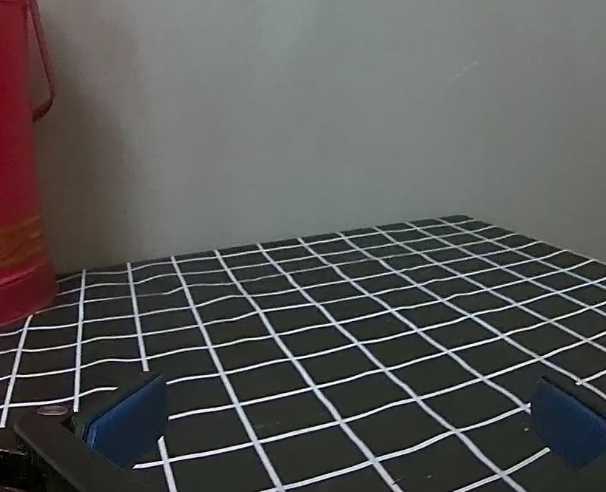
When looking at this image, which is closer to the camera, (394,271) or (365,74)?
(394,271)

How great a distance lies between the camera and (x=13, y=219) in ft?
1.332

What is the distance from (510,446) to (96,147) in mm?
463

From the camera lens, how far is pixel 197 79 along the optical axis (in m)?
0.549

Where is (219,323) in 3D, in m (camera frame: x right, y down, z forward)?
(-0.061, 0.057, 0.400)

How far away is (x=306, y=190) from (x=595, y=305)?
33.8cm

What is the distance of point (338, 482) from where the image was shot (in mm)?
229

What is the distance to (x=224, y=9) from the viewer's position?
21.34 inches

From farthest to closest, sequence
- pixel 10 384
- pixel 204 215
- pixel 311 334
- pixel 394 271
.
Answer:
pixel 204 215 → pixel 394 271 → pixel 311 334 → pixel 10 384

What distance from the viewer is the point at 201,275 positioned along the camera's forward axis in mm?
501

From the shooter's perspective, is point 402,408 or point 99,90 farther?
point 99,90

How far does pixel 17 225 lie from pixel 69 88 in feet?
0.553

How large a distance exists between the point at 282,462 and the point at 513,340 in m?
0.185

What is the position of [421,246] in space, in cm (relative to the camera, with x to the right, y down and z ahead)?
(12.2, 0.1, 56.6)

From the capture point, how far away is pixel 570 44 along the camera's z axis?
716mm

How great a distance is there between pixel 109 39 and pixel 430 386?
1.455 ft

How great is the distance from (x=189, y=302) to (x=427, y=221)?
334mm

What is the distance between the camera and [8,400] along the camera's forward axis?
293 mm

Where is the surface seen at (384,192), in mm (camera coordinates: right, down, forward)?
(96, -63, 653)

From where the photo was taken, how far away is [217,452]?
25.4cm

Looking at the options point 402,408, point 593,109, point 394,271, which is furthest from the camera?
point 593,109

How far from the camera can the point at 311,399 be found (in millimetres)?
298

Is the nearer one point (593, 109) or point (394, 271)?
point (394, 271)
